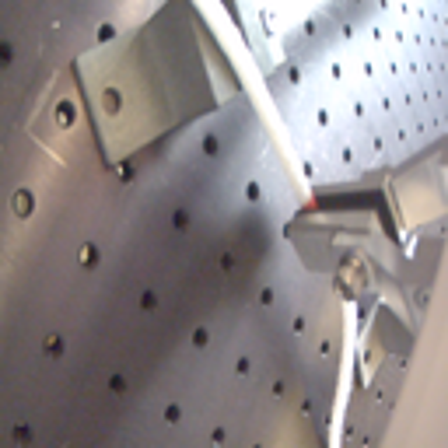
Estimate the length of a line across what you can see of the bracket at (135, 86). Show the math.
Real span ≈ 3.6 cm
Endpoints: (90, 113), (199, 50)
Span in pixels = √((199 - 90)² + (113 - 50)²) = 126 px
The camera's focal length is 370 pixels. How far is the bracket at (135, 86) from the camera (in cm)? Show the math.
Distance from the camera = focal length × real span / span in pixels = 370 × 3.6 / 126 = 10.6 cm
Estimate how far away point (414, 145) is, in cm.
23.7
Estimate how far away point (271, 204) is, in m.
0.152
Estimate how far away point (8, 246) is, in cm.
9.3
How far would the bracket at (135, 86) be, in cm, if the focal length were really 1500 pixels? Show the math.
Distance from the camera = focal length × real span / span in pixels = 1500 × 3.6 / 126 = 42.9 cm
